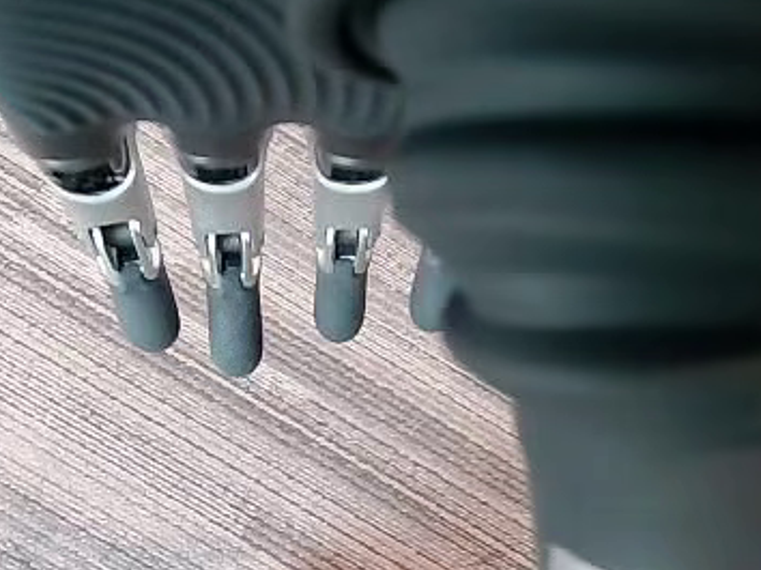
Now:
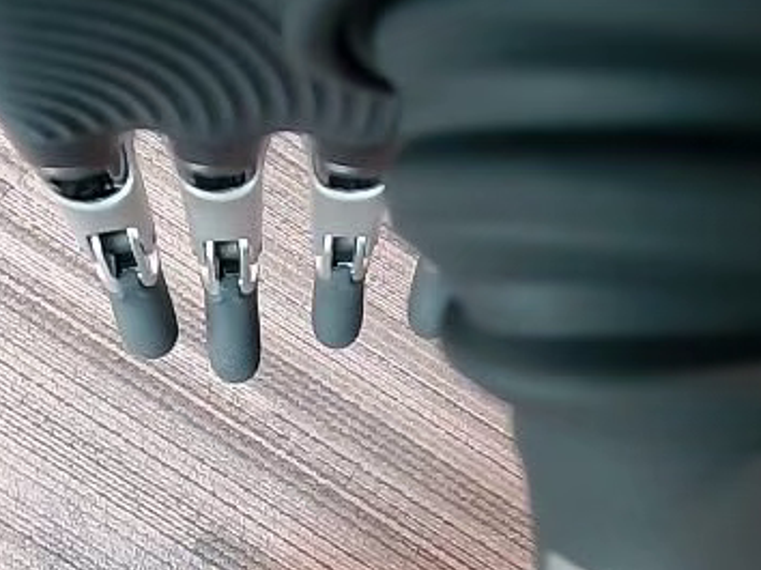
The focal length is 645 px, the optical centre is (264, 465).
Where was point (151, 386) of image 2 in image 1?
[192, 377]
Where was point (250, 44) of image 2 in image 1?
on the gripper
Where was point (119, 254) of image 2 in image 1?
on the gripper
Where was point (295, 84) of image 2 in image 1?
on the gripper
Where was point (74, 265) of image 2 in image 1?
hidden
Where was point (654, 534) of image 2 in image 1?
on the gripper
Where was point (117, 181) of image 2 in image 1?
on the gripper
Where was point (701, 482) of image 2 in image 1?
on the gripper
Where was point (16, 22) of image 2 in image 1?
on the gripper
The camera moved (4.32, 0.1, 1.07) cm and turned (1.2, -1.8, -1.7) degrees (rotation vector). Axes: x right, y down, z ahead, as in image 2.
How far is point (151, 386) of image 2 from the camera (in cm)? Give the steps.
Match in image 1: (192, 377)
Lens distortion: small
With the camera's turn undone = (192, 377) rotated by (-1.2, 1.8, 1.7) degrees = (215, 389)
Shift in x = 215 − 151 = 64 px
Pixels from centre = 215 − 264 = -49 px
Depth = (focal length × move right − pixels from centre × move ahead) ÷ shift = (645 × 4.32 − (-49) × 1.07) ÷ 64 = (2786.4 − (-52.43)) ÷ 64 = 2838.83 ÷ 64 = 44.4 cm
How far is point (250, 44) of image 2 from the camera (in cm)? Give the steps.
Match in image 1: it moves with the camera, so can't triangulate
Depth by eye ≈ 6.3 cm
